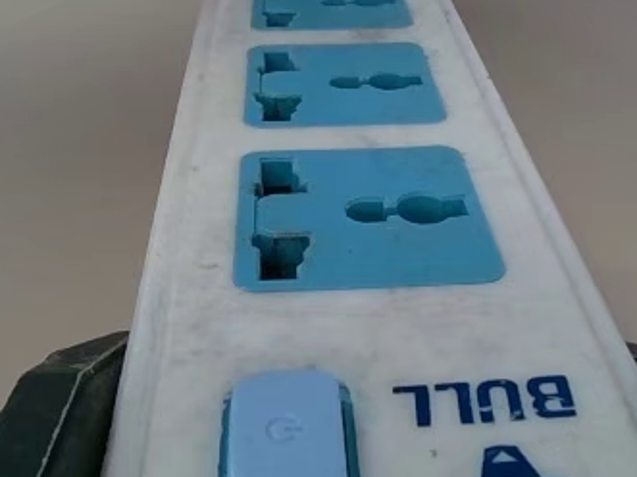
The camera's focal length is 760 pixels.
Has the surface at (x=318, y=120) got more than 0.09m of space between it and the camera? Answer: yep
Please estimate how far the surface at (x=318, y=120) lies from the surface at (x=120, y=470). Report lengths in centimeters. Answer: 7.2cm
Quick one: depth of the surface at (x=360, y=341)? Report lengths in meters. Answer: 0.082m
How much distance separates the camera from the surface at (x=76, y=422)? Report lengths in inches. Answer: 2.8in
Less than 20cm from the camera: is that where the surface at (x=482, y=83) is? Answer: yep
